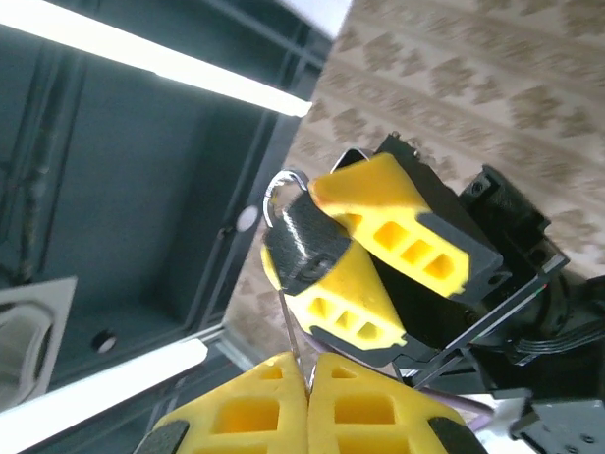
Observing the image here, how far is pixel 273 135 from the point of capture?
320.8 cm

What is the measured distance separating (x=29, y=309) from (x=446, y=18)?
2102 millimetres

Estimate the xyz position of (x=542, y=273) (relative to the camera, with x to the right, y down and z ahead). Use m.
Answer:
(0.092, 0.018, 0.146)

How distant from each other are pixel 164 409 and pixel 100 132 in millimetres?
2641

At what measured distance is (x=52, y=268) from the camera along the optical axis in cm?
265.8

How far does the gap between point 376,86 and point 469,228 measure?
2.053 ft

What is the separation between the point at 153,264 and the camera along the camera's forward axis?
11.474 ft

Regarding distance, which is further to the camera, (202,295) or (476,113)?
(202,295)

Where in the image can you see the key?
[291, 327]

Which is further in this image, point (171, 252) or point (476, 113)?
point (171, 252)

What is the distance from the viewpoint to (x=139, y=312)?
11.486 feet

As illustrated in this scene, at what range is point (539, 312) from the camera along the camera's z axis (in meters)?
0.185

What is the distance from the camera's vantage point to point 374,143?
2.339 ft

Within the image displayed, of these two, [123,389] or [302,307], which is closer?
[302,307]

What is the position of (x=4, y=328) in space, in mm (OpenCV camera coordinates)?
(-1398, 477, 1778)

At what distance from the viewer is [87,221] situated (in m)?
2.703

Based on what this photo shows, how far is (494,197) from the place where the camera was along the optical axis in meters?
0.176

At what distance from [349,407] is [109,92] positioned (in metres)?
2.729
